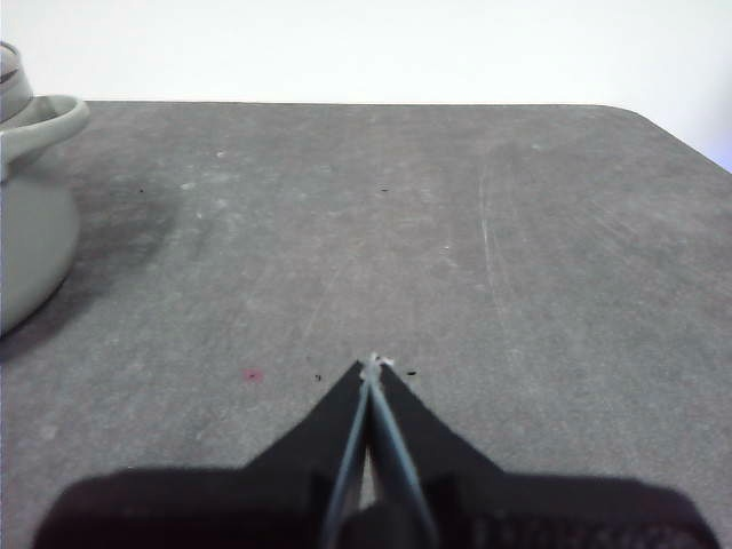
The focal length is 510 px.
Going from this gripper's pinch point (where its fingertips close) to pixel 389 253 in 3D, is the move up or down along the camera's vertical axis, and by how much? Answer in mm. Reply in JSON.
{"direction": "up", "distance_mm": 41}

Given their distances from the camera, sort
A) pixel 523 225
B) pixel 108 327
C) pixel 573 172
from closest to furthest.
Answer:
pixel 108 327 → pixel 523 225 → pixel 573 172

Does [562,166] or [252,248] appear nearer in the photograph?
[252,248]

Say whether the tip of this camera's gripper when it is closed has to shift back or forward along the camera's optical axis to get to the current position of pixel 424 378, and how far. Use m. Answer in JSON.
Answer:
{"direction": "forward", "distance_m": 0.154}

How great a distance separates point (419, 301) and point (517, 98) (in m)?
0.492

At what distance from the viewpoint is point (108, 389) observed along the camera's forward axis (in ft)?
0.899

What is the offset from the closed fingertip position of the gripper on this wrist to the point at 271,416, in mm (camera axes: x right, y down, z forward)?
(-53, 48, 129)

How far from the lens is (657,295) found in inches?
14.15

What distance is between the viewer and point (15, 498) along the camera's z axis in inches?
8.72

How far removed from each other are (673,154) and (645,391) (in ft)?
1.353

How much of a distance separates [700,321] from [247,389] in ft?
0.946

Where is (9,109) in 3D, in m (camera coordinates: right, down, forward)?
(-0.188, -0.084, 0.265)

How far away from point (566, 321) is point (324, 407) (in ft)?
0.883

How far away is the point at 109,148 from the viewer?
553 millimetres

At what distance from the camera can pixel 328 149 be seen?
57.1cm

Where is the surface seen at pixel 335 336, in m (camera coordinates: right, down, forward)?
(-0.024, 0.039, 0.314)

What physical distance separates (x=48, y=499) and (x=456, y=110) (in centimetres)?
63.4

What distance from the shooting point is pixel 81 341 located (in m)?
0.304

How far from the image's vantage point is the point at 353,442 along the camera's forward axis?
93 mm

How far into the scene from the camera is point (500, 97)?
0.724m

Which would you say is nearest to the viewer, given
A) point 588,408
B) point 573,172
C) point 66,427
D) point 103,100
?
point 66,427

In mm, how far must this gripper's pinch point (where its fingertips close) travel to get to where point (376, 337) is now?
181

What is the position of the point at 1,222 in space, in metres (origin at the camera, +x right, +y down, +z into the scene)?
(-0.194, -0.026, 0.269)

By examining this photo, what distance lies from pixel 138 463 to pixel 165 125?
0.484m

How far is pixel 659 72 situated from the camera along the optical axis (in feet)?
2.332

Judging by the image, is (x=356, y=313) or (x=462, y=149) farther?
(x=462, y=149)
